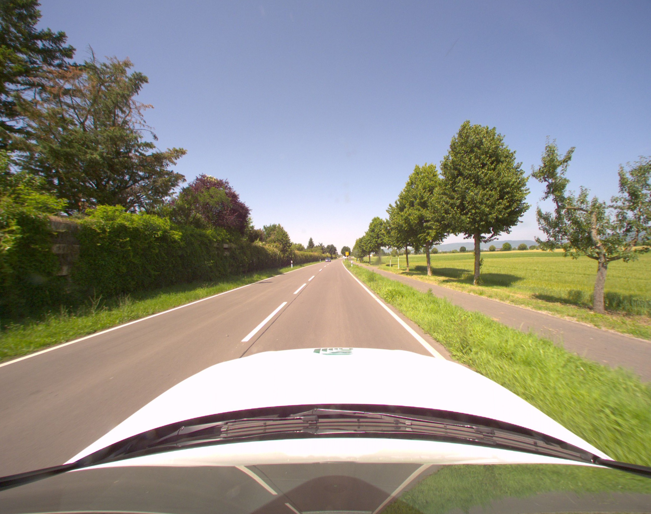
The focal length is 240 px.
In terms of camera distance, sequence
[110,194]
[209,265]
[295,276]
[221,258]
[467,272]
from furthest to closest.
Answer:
1. [467,272]
2. [295,276]
3. [221,258]
4. [209,265]
5. [110,194]

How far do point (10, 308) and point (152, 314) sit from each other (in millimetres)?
2799

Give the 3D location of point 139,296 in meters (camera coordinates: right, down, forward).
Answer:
(-6.88, 1.46, 8.79)

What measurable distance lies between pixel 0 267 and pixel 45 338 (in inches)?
91.2

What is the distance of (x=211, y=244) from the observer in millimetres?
15563

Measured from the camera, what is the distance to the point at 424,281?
19757 millimetres

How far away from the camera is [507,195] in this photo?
1440cm

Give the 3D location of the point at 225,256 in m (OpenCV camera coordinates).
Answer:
(-7.35, 0.03, 17.20)

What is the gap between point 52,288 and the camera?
6425mm

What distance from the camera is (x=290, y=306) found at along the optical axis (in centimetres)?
779

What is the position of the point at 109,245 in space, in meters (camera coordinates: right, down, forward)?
(-7.38, -0.32, 8.17)

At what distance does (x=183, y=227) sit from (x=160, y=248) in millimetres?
2728

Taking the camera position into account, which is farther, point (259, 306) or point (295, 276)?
point (295, 276)

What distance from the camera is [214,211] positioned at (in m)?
19.6

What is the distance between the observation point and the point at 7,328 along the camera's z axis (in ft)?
16.8

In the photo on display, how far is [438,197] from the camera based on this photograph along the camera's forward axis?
16868mm

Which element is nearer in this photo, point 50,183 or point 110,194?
point 50,183

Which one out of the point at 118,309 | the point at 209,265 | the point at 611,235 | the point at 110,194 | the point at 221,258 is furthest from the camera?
the point at 221,258

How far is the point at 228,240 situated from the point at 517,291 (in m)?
19.9

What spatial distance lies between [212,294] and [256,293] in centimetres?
185

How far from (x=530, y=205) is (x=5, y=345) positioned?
22377 mm

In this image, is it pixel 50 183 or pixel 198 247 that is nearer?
pixel 50 183

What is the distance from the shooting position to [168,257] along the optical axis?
10960 mm
